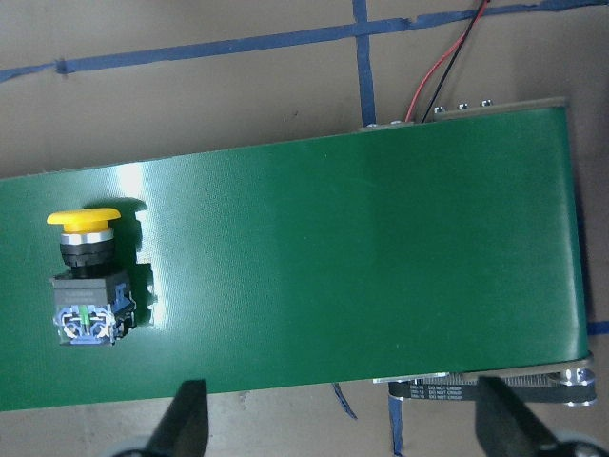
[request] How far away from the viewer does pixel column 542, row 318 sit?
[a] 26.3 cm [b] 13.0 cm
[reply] a
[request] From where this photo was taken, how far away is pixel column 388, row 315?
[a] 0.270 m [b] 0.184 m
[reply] a
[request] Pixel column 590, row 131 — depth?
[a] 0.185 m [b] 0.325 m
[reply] b
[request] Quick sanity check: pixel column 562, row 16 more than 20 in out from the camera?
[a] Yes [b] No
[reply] b
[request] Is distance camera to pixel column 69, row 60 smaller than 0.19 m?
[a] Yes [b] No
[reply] b
